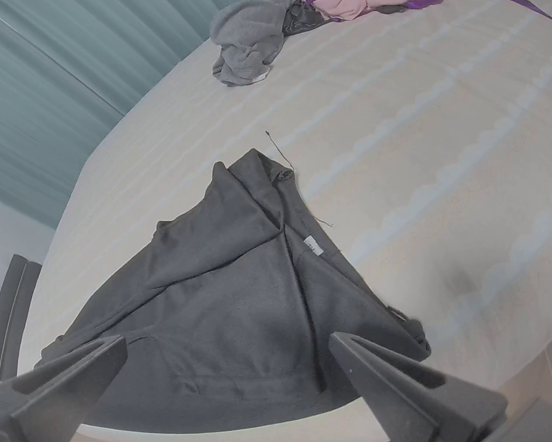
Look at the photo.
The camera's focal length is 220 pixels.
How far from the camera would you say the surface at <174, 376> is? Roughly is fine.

16 cm

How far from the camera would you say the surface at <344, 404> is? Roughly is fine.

12 cm

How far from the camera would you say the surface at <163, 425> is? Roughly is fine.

14 cm

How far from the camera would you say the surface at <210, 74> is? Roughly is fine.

54 cm

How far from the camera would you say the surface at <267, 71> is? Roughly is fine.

37 cm

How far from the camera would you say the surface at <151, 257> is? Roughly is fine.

24 cm

